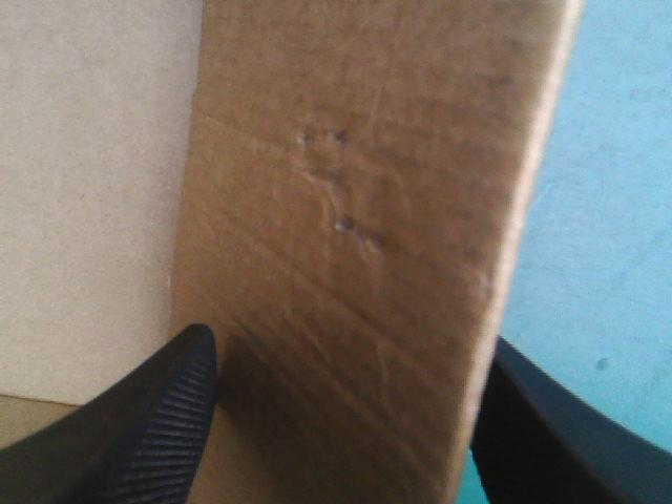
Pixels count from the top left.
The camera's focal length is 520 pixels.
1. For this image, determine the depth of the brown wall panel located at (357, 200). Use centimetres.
9.6 cm
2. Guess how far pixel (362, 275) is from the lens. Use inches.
3.8 in
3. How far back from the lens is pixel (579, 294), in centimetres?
17.9 cm
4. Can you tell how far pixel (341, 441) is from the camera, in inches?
4.0 in
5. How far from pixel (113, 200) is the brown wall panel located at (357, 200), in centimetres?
10.7 cm
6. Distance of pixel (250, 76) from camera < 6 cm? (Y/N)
N
